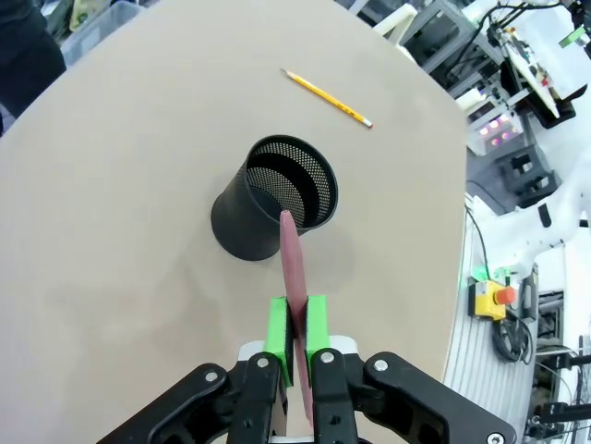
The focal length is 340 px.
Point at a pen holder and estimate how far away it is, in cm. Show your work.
Location: (275, 200)
Edges: (239, 258), (314, 149)
Apparent span = sqrt((314 - 239)**2 + (258 - 149)**2) = 132 px
Real span ~ 12.5 cm
Depth = focal length * real span / apparent span = 340 * 12.5 / 132 = 32.2 cm
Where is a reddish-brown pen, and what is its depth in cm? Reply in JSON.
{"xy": [294, 268], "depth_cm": 13.8}
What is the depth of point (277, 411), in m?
0.092
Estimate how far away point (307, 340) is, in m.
0.120
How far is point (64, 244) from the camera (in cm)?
24.7
